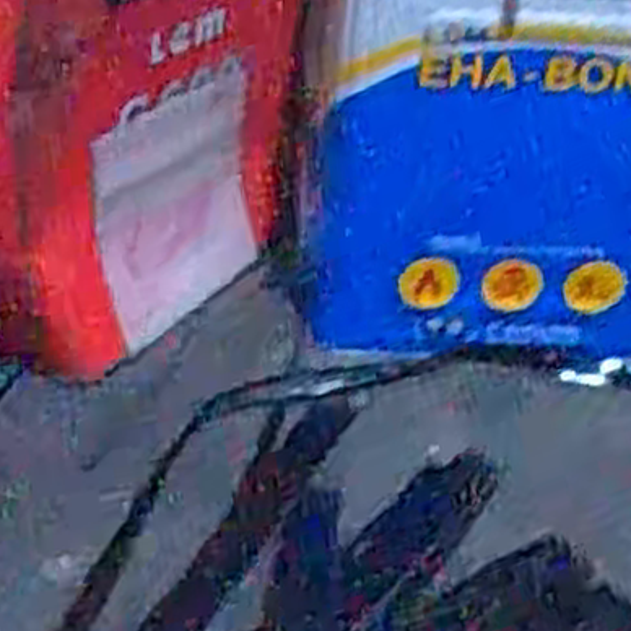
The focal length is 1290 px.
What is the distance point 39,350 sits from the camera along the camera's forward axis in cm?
70.8

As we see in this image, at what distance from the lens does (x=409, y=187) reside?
714 mm

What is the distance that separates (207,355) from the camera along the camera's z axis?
74.3 cm

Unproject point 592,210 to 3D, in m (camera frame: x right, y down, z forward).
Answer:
(0.155, -0.059, 0.722)

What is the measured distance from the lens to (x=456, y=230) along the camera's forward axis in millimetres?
730

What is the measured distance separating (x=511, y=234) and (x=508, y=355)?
0.08 meters

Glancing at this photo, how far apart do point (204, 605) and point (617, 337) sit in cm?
28.9

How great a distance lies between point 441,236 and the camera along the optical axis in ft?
2.40

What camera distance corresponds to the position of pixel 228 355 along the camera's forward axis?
0.75 meters

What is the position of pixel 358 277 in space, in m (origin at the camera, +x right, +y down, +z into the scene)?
(0.025, -0.022, 0.745)

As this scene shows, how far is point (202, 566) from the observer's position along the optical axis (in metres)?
0.67

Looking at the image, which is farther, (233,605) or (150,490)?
(150,490)

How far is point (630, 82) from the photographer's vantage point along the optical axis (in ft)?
2.20

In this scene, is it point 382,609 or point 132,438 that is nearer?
point 382,609

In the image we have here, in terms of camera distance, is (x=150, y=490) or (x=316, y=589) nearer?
(x=316, y=589)

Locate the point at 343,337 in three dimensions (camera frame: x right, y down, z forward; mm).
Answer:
(17, 13, 763)

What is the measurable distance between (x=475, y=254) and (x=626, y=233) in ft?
0.28

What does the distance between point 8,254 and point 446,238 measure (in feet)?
0.80

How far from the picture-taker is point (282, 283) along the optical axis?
2.452ft

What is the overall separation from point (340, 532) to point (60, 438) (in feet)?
0.53

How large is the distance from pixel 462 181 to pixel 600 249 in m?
0.09
